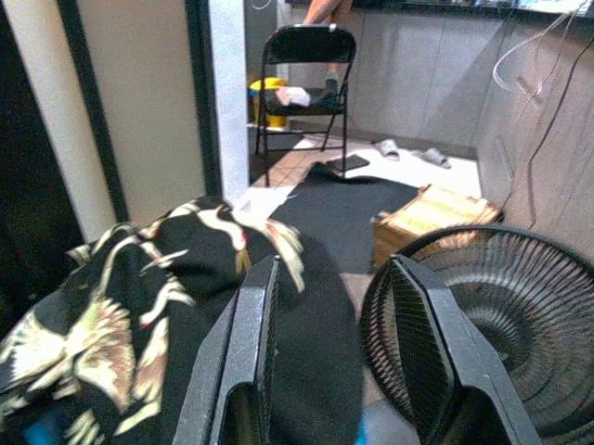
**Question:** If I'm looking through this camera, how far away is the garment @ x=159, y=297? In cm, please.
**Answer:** 32.3 centimeters

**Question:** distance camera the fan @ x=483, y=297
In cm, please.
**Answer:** 50.0 centimeters

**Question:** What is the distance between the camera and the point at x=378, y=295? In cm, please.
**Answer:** 55.0 centimeters

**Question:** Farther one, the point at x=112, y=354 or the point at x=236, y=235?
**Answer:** the point at x=236, y=235

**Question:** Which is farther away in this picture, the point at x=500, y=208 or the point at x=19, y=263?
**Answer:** the point at x=500, y=208

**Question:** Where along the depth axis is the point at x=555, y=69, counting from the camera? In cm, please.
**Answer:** 107.3 centimeters

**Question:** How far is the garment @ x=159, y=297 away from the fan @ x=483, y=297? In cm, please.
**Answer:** 40.8 centimeters

